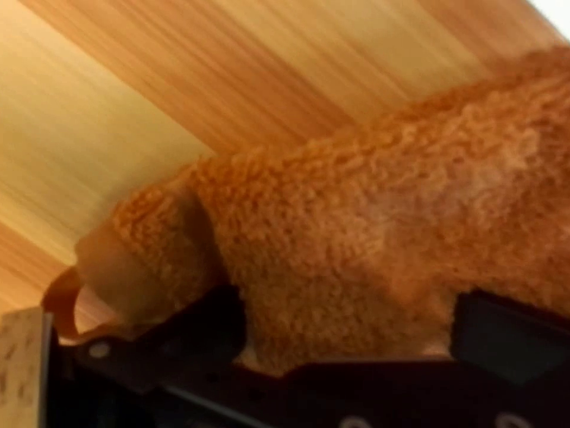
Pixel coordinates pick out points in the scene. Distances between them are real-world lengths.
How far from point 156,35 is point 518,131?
0.095m

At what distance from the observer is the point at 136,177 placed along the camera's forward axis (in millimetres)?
126

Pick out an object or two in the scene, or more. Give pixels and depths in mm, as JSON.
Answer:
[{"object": "fuzzy orange cloth", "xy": [385, 207], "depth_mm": 116}]

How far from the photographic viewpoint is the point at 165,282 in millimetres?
126

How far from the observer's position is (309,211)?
0.378 ft

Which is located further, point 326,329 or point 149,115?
point 149,115

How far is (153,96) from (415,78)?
2.78 inches

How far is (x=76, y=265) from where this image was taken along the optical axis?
0.126m

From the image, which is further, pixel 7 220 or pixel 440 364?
pixel 7 220

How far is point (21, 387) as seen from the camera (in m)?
0.082

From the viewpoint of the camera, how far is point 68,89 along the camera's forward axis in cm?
11.7

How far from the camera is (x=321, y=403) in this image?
7.4 cm

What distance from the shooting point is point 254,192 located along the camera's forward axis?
115mm

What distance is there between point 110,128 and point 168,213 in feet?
0.097

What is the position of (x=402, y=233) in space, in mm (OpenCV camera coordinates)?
(32, 5, 120)

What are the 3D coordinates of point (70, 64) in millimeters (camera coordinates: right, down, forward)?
(-58, -40, 115)
